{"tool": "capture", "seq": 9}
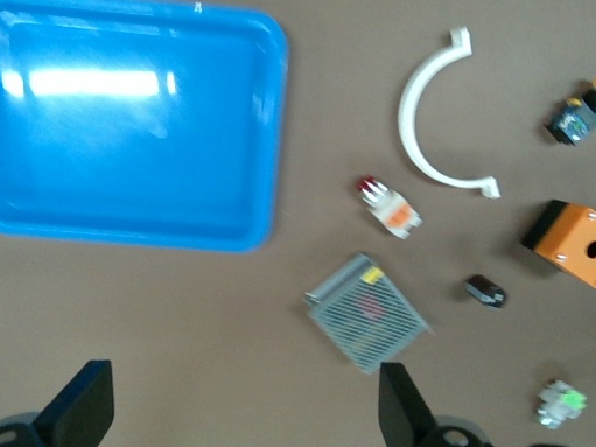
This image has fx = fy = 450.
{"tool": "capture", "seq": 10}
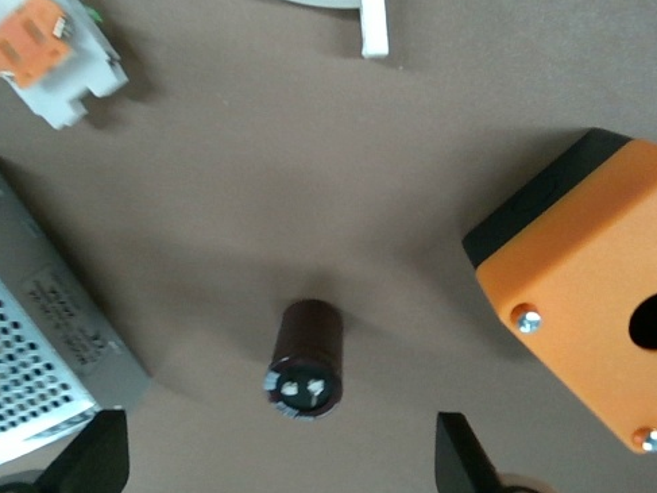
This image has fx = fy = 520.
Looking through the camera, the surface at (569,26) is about 18.9 cm away.
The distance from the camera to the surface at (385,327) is 23.6 cm.
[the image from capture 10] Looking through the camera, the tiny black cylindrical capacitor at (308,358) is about 19.1 cm away.
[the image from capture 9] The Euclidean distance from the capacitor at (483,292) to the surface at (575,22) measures 33.3 cm.
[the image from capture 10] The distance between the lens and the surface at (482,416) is 25.0 cm.
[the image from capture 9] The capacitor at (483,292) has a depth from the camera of 55.6 cm.
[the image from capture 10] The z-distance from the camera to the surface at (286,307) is 23.4 cm.
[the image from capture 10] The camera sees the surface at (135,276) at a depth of 23.2 cm.
